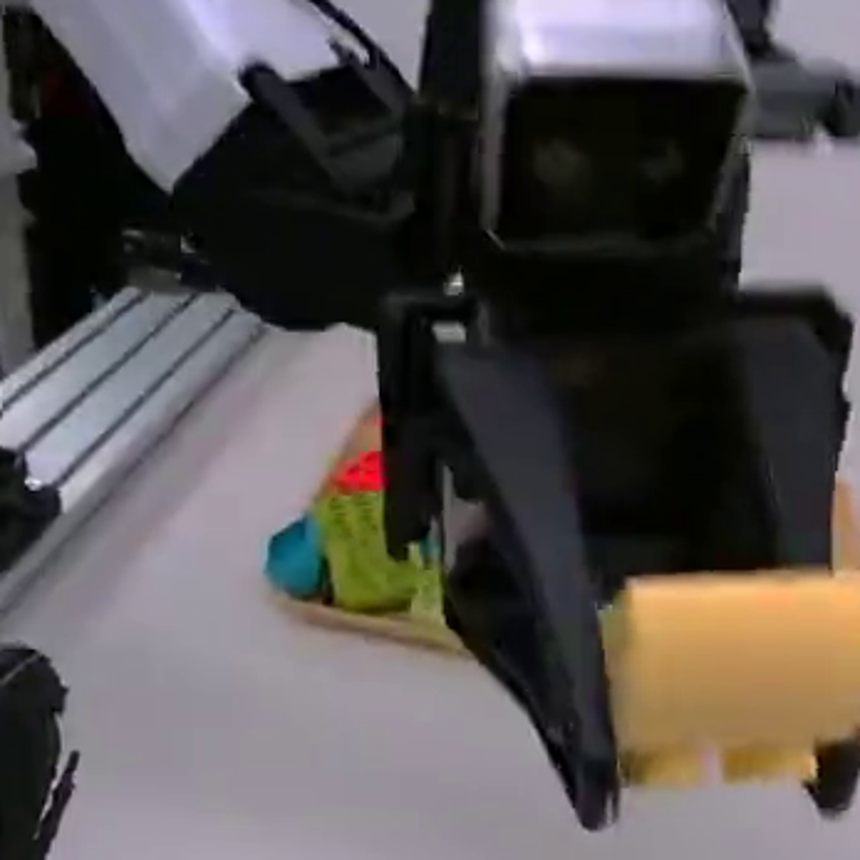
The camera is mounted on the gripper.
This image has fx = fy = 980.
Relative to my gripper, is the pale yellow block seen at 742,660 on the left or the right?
right
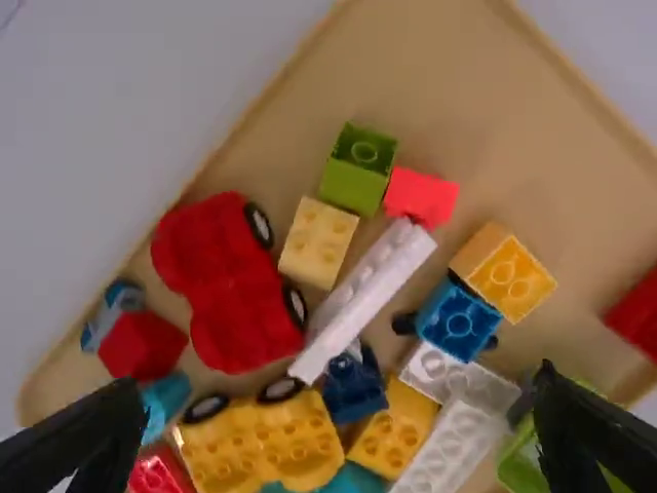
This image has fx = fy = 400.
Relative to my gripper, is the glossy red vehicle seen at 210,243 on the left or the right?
left
